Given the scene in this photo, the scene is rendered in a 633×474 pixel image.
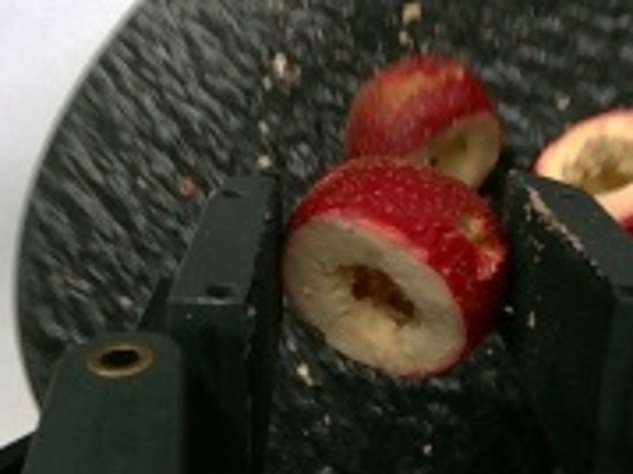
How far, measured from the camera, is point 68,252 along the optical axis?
0.188 meters

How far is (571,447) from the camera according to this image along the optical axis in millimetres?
83

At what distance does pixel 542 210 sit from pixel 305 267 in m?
0.031

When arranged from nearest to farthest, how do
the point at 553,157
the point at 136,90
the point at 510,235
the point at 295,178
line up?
the point at 510,235, the point at 553,157, the point at 295,178, the point at 136,90

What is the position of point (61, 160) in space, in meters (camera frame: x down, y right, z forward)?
(-0.021, -0.068, 0.207)

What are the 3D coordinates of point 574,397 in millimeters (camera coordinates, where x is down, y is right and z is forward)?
(17, 27, 81)

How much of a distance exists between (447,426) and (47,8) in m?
0.265

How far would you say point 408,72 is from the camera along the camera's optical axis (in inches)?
5.57

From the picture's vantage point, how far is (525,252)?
0.092m

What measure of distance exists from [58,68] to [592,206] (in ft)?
0.791

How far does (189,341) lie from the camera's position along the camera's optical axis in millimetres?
75

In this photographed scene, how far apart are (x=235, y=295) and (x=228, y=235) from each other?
0.042ft

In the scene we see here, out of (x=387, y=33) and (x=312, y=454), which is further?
(x=387, y=33)

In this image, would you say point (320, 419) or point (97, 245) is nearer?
point (320, 419)

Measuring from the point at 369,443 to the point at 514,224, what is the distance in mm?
52

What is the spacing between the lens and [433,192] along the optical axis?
92 mm

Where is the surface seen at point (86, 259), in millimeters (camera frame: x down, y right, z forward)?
(5, -55, 186)

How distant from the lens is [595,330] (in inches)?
2.97

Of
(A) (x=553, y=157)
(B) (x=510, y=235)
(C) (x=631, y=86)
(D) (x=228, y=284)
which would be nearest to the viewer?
(D) (x=228, y=284)

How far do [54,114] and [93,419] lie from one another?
0.224m

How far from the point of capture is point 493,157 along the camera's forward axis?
5.87 inches

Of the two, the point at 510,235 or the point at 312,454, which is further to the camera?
the point at 312,454

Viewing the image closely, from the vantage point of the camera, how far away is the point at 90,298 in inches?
7.00
